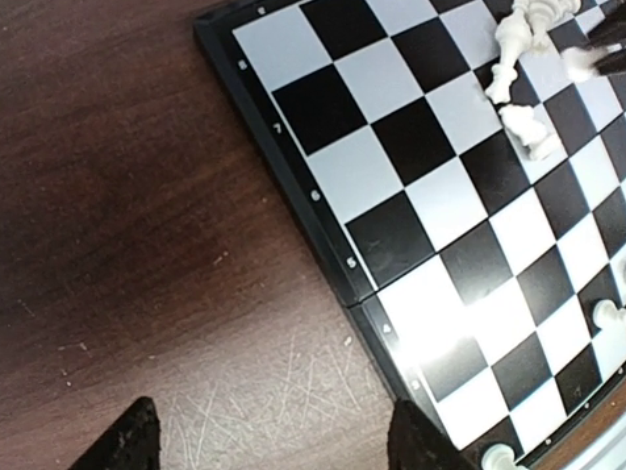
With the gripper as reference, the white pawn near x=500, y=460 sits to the right.
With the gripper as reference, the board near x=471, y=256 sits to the right.
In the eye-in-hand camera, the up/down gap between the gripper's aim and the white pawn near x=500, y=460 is 10.1 cm down.
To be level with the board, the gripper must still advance 9.6 cm.
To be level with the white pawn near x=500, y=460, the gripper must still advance 3.9 cm.
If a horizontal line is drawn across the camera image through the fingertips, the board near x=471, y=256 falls above it.
